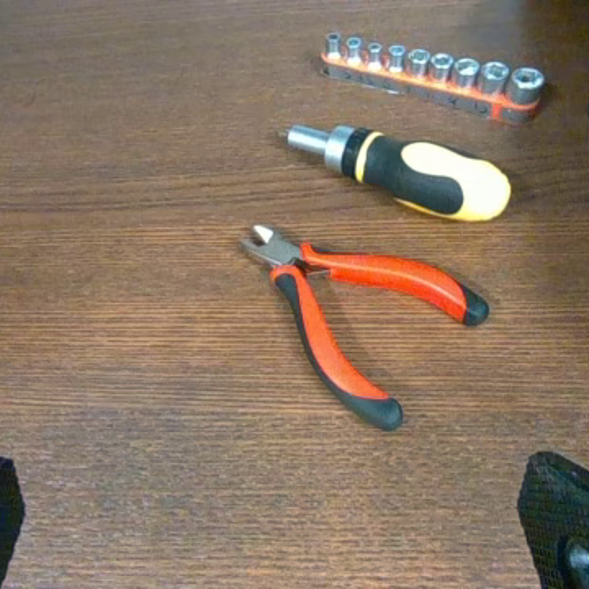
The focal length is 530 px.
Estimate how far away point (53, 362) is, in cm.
23.2
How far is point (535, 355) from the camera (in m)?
0.21
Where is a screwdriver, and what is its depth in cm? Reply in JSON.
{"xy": [442, 182], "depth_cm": 22.6}
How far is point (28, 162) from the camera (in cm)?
30.4
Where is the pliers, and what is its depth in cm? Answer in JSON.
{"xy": [401, 275], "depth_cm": 22.1}
